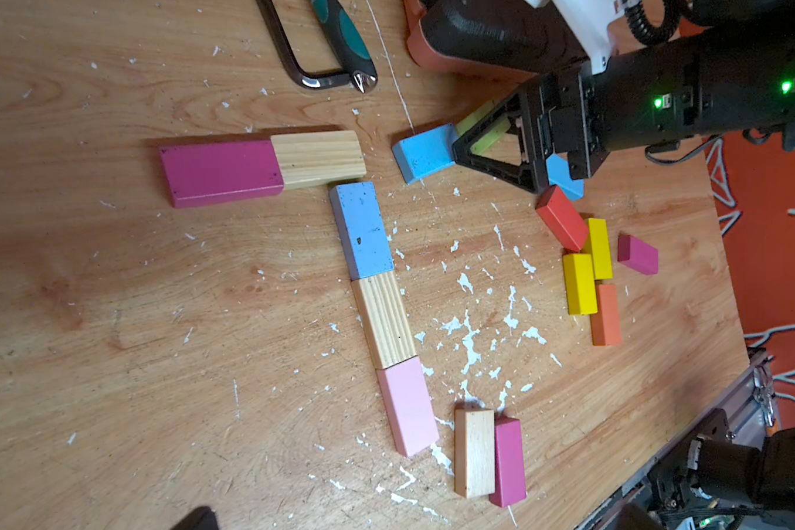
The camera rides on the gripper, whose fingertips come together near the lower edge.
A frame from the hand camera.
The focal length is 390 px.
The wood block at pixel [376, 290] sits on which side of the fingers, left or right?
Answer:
Left, no doubt.
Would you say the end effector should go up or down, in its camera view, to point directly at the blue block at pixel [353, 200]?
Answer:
I'd say up.
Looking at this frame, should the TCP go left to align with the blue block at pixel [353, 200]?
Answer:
Yes
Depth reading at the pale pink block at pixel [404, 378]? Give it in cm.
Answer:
27.5 centimetres from the camera.
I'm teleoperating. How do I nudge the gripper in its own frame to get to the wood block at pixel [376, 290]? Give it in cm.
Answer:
Using the gripper's own axes, the move from the fingertips to the wood block at pixel [376, 290] is 2.7 centimetres to the left, 2.7 centimetres down and 18.3 centimetres forward.
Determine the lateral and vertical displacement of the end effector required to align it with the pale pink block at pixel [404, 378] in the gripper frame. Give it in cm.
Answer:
Move the gripper 0.8 centimetres to the left and 8.1 centimetres down.
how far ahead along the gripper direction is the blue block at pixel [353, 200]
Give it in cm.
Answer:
20.5 centimetres along the approach axis.
